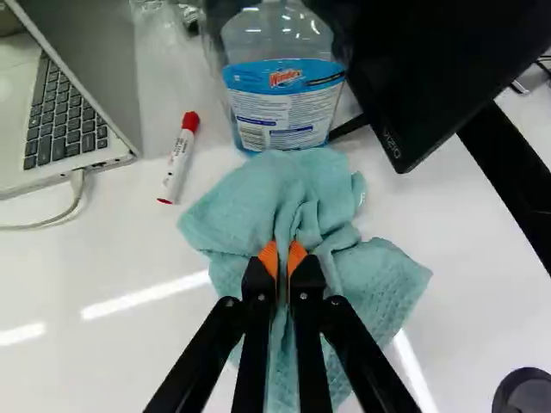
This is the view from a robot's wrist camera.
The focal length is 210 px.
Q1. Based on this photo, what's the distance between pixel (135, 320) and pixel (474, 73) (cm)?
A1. 32.0cm.

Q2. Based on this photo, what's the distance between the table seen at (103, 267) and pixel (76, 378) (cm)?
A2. 9.8cm.

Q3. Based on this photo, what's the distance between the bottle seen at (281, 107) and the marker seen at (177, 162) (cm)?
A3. 13.5cm.

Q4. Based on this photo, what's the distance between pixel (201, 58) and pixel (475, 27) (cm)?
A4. 32.8cm.

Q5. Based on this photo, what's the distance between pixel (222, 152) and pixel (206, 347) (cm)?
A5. 21.2cm.

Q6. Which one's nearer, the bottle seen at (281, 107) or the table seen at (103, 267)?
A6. The bottle.

